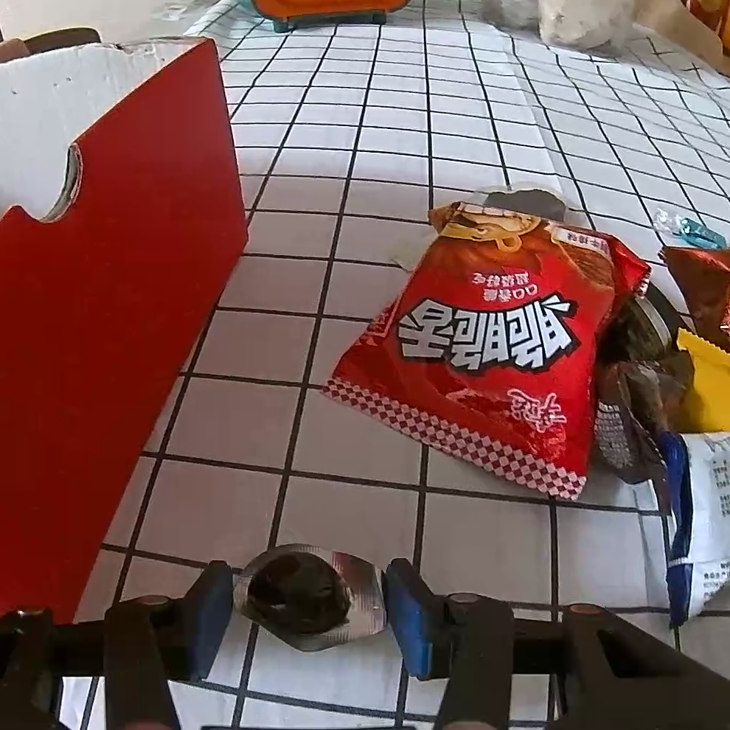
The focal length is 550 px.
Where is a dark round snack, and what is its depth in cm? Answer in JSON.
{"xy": [299, 594], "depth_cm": 14.7}
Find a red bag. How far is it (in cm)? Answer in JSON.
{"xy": [475, 364], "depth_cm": 18.3}
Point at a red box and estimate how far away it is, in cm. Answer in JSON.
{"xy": [33, 344], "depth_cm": 12.6}
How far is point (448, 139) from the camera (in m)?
0.31
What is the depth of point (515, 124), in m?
0.33
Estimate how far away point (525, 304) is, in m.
0.18
